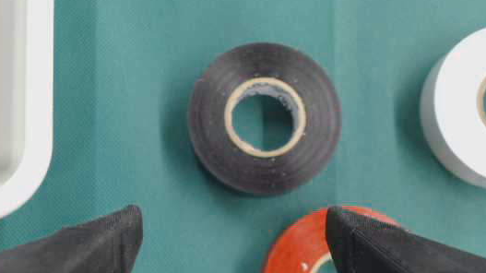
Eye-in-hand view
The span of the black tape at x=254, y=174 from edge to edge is 2.7 inches.
